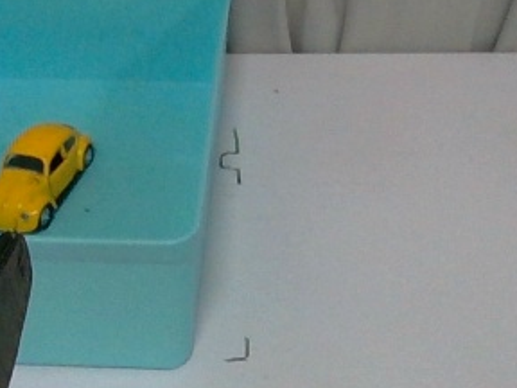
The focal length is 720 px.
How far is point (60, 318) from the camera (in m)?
0.363
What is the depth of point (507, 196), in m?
0.525
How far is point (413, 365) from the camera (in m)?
0.394
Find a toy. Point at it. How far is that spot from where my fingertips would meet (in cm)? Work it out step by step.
Where the fingertips would meet: pixel (304, 238), depth ~ 10.2 cm
Toy: pixel (49, 157), depth ~ 46.3 cm
Ahead = object depth - fingertip depth = 46.3 - 10.2 = 36.1 cm
Right of the fingertips ~ -13.3 cm
Down from the fingertips ~ 2.4 cm
Straight-line distance = sqrt(ahead**2 + right**2 + down**2) = sqrt(36.1**2 + (-13.3)**2 + 2.4**2) = 38.5 cm
